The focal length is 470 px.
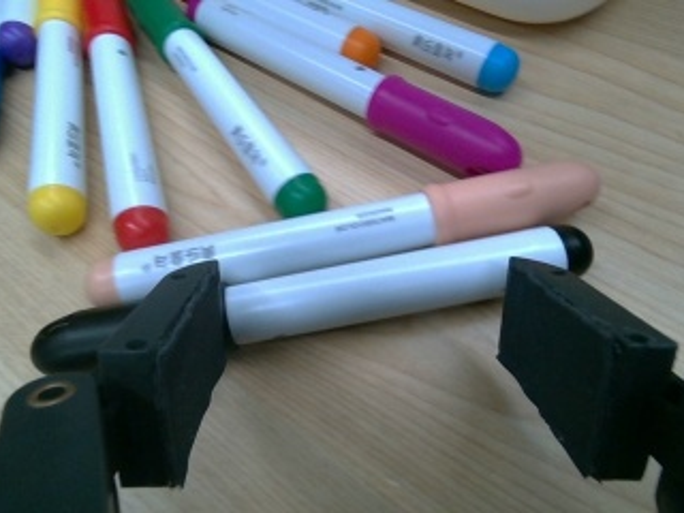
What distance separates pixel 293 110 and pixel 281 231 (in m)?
0.06

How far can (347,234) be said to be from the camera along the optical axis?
0.12 meters

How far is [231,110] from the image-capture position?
0.465 ft

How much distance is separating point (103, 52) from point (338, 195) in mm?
99

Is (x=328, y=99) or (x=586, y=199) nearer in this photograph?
(x=586, y=199)

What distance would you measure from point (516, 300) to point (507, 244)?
3.4cm

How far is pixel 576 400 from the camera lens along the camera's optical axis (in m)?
0.07

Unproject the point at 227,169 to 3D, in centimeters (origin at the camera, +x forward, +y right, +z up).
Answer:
(14.7, -3.7, 2.8)

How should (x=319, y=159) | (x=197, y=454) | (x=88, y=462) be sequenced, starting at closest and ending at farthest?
1. (x=88, y=462)
2. (x=197, y=454)
3. (x=319, y=159)

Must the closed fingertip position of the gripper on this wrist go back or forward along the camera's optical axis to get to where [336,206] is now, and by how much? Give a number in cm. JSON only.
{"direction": "forward", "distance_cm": 2.6}

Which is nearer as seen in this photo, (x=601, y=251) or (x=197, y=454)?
(x=197, y=454)

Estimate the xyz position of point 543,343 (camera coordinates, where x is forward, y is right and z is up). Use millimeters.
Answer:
(75, 32, -14)

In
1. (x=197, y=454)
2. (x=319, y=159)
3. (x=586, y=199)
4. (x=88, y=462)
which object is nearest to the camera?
(x=88, y=462)

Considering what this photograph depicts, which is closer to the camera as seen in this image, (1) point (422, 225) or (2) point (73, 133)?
(1) point (422, 225)

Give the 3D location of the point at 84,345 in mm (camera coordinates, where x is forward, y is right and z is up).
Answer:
(91, -52, -18)

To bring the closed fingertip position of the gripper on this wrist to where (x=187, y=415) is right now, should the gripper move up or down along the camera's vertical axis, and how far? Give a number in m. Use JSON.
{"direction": "down", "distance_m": 0.018}

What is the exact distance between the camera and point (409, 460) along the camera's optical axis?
0.10 m

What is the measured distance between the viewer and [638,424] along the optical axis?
61 millimetres

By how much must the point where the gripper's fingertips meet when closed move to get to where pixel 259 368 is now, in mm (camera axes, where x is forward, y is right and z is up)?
(1, -25, -21)

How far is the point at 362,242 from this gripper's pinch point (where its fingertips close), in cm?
1.1

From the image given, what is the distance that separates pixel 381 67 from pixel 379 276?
9.4cm

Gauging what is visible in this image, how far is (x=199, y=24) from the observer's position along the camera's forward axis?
17.1cm

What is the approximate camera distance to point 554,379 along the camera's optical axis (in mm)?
72

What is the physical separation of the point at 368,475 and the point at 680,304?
3.52 inches

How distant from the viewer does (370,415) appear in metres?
0.11

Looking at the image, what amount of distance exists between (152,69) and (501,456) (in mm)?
172

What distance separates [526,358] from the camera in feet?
0.27
